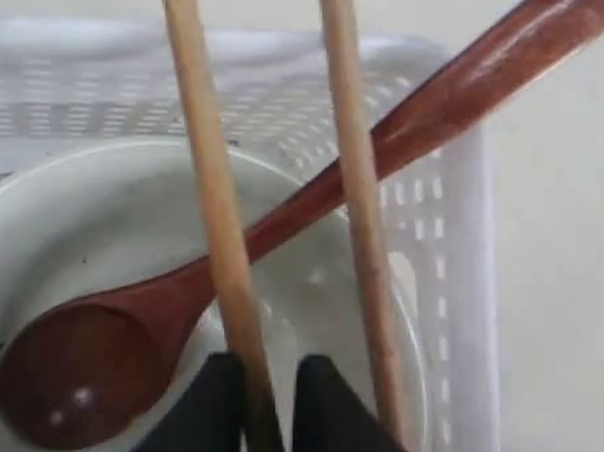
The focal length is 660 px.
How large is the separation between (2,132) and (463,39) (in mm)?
171

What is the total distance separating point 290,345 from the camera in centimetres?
20.3

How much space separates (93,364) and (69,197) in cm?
4.4

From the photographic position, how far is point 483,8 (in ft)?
0.867

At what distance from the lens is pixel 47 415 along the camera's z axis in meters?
0.170

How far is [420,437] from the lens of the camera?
0.163m

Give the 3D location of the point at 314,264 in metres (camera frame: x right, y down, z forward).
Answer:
(0.003, 0.010, 0.178)

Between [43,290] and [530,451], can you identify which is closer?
[43,290]

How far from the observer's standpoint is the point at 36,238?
0.544 feet

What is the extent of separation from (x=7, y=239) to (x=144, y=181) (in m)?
0.036

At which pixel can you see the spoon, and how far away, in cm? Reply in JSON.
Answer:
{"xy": [79, 377], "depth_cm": 17.0}

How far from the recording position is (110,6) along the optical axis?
20.8 cm

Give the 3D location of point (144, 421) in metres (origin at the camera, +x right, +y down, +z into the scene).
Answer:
(-0.048, 0.060, 0.200)

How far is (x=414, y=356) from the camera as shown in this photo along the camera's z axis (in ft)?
0.533

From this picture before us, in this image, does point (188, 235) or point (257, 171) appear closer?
point (257, 171)

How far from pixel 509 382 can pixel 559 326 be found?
1.26 inches

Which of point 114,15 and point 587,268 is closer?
point 114,15

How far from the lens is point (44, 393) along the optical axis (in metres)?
0.170
